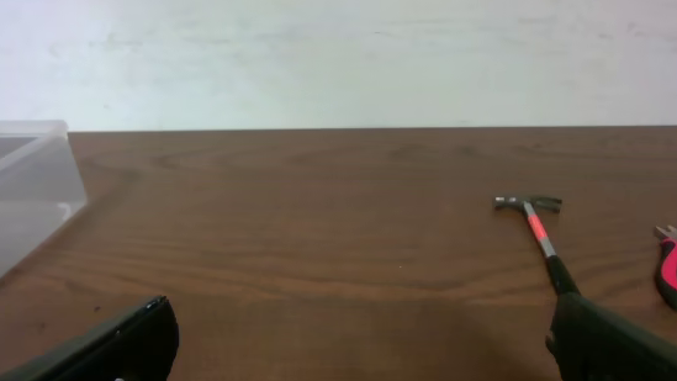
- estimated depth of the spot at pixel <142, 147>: 60.2 centimetres
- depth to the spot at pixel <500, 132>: 57.0 centimetres
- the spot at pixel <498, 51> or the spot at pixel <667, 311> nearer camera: the spot at pixel <667, 311>
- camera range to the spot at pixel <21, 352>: 30.7 centimetres
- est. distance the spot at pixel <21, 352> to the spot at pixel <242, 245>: 17.8 centimetres
